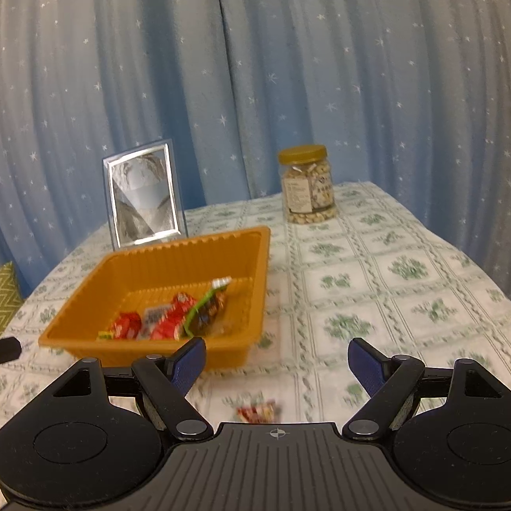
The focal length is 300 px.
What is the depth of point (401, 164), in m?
0.81
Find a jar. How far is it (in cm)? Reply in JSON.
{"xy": [308, 185], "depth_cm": 51.8}
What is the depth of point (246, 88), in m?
0.65
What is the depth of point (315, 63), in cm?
62.5
